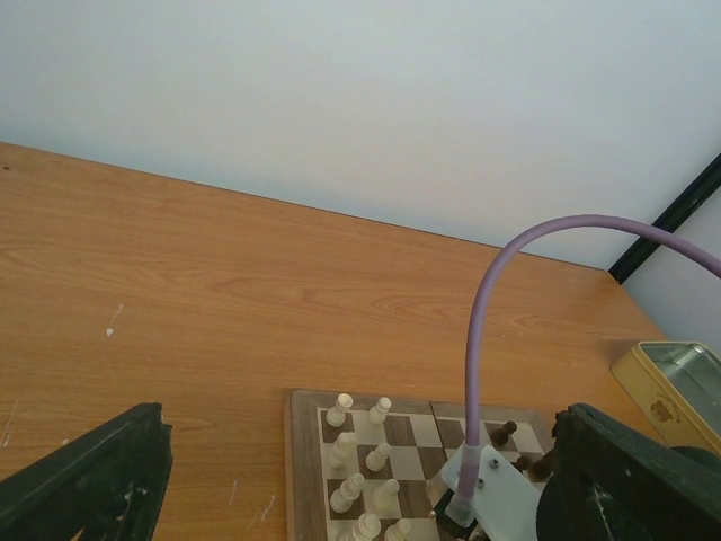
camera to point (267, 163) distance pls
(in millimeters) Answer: 656 mm or so.
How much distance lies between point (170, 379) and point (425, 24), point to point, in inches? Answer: Around 20.4 in, point to point.
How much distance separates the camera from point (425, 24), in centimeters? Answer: Roughly 56.5 cm.
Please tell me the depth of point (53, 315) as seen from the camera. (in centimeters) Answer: Roughly 39.6 cm from the viewpoint.
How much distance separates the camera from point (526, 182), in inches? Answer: That's 30.1 in.
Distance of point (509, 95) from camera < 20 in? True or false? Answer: False.
